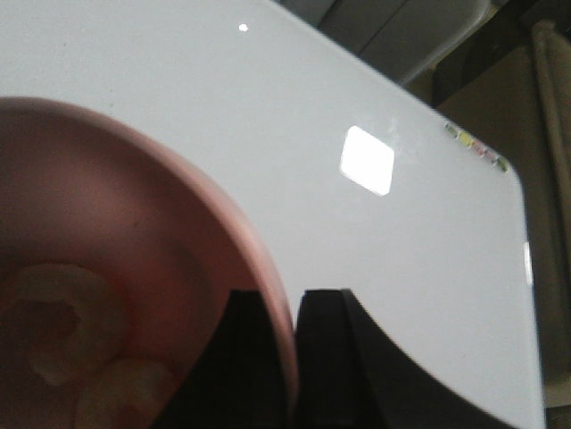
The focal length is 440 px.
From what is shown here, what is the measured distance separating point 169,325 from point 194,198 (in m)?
0.050

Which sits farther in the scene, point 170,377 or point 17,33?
point 17,33

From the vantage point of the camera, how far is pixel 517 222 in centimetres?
69.4

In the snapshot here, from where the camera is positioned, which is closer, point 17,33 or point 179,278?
point 179,278

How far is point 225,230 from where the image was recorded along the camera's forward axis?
0.137 m

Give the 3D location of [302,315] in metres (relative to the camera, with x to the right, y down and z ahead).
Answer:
(0.005, 0.026, 0.103)

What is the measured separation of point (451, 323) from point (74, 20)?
51.9 cm

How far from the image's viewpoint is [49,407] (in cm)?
15.5

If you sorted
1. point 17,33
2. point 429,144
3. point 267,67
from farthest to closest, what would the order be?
point 429,144 → point 267,67 → point 17,33

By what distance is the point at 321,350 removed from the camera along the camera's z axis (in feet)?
0.298

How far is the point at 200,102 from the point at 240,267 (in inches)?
13.88

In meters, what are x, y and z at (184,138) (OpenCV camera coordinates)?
(-0.097, -0.065, 0.433)

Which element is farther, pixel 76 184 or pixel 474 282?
pixel 474 282

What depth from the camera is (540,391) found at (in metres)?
0.552

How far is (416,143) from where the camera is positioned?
0.636m

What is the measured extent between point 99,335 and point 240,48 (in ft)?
1.440

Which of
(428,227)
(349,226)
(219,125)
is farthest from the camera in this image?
(428,227)

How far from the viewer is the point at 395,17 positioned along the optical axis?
98.0cm

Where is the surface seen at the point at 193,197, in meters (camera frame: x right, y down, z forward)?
(-0.028, -0.002, 0.138)

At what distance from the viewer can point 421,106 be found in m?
0.681

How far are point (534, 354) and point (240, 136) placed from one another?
477 mm

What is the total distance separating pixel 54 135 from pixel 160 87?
0.335 metres

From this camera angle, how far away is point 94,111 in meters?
0.393
